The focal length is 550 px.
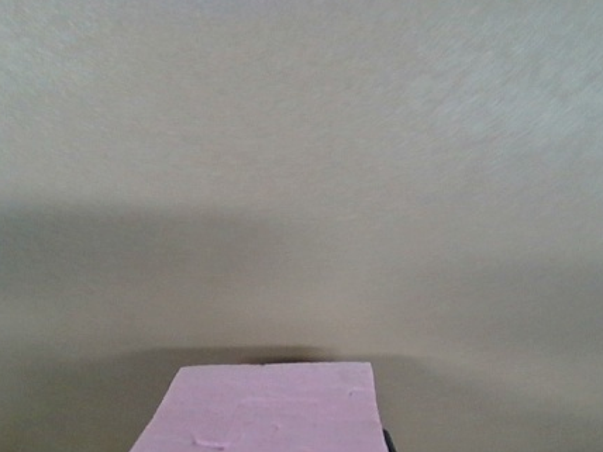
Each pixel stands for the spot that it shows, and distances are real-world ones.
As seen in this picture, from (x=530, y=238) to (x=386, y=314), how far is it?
57mm

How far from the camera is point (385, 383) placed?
0.650 ft

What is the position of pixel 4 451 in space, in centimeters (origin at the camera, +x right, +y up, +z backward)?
(-11.1, -8.4, -19.9)

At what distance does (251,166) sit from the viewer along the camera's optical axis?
0.19 m

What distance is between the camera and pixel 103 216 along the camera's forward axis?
189 millimetres

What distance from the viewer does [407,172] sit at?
18.9cm

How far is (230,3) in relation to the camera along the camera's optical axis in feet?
0.60

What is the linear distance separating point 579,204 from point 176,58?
14.7cm

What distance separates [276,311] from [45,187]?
0.297 ft

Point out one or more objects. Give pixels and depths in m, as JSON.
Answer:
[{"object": "pink block", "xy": [261, 435], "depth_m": 0.120}]

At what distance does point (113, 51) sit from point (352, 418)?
0.457 ft

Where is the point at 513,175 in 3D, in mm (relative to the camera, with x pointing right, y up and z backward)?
(74, 17, -189)

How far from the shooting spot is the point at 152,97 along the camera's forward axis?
185mm

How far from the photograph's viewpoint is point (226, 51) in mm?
185

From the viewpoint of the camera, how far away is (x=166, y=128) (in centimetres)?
18.7
